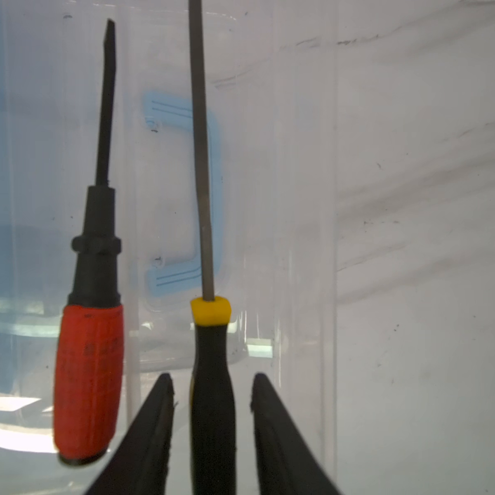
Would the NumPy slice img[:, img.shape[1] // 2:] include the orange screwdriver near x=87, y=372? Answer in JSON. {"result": "no"}
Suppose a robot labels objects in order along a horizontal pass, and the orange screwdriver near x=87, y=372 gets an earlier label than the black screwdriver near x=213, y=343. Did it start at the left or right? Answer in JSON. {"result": "left"}
